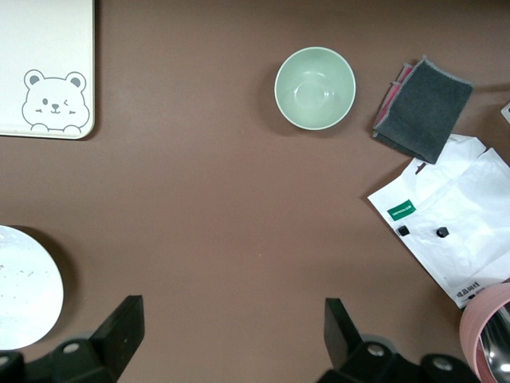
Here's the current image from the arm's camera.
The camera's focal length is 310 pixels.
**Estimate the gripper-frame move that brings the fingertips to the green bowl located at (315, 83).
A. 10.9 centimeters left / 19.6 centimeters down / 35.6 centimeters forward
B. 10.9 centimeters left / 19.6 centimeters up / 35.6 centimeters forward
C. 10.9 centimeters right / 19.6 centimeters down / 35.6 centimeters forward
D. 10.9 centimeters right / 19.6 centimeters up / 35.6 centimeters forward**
D

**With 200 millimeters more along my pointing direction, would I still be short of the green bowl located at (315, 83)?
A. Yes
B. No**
A

